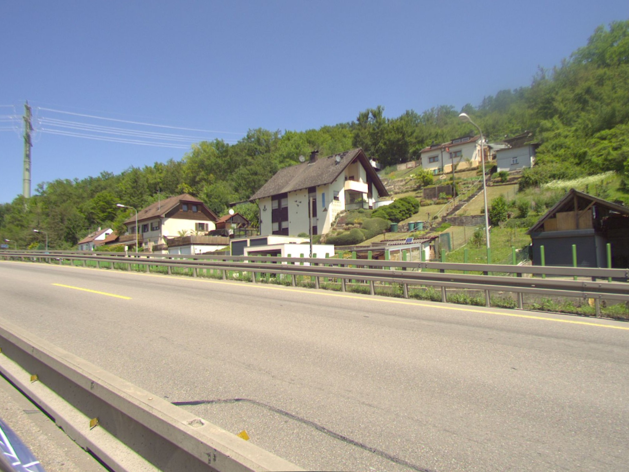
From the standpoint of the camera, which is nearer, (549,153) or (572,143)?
(572,143)

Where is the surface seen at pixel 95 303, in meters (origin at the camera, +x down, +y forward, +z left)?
(1.60, 9.48, 5.32)

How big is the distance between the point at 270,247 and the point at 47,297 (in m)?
20.4

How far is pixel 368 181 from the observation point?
50065mm

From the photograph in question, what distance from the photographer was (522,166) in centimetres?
5247

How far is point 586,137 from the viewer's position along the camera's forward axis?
43044 millimetres

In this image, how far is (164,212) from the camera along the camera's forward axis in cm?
5709

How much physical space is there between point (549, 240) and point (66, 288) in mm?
23171

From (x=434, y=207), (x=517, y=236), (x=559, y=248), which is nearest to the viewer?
(x=559, y=248)

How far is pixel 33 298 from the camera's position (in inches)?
421

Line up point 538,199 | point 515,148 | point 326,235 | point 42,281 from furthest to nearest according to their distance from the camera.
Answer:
point 515,148
point 326,235
point 538,199
point 42,281

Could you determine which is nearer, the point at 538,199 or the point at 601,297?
the point at 601,297

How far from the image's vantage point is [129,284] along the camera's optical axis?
45.3ft

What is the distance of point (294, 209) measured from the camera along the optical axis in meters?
47.2

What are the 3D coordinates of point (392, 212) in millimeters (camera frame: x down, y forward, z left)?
(-2411, 42646, -8448)

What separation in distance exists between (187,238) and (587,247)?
41.2 metres

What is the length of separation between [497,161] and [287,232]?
3092 cm

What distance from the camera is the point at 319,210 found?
146 ft

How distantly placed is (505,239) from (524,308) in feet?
81.5

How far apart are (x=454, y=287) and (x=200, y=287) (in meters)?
8.09

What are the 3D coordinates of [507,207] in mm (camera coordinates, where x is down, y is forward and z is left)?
(-2530, 35914, -17586)

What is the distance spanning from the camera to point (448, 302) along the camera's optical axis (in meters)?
9.34
